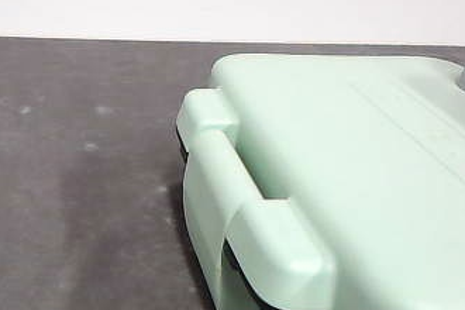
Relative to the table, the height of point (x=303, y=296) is seven centimetres.
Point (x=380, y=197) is nine centimetres above the table.
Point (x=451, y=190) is nine centimetres above the table.
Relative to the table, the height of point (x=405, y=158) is nine centimetres.
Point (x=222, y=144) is seven centimetres above the table.
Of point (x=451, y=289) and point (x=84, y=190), point (x=451, y=289) is higher.
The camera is twenty-one centimetres above the table.
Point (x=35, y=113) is zero centimetres above the table.
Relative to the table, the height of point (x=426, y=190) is nine centimetres.
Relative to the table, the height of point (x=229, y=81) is eight centimetres.
